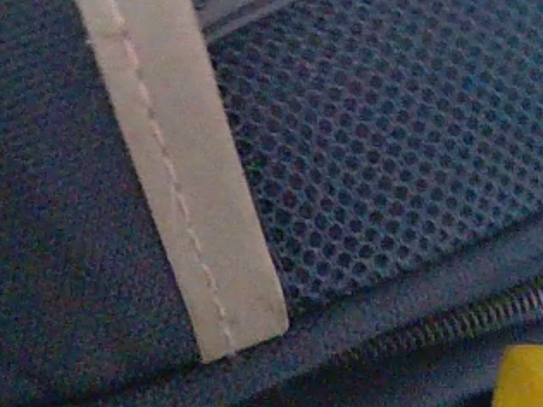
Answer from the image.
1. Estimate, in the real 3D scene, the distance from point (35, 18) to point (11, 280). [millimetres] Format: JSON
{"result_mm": 28}
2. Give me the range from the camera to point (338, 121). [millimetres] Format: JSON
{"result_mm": 80}
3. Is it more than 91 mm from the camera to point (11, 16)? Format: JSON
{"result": false}
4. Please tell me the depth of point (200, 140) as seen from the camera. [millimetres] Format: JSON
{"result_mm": 75}
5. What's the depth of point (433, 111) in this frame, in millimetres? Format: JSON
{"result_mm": 82}
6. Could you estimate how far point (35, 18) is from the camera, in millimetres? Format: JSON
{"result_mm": 68}
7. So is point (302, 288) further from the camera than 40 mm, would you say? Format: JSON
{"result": true}
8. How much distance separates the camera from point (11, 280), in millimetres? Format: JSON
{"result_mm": 73}
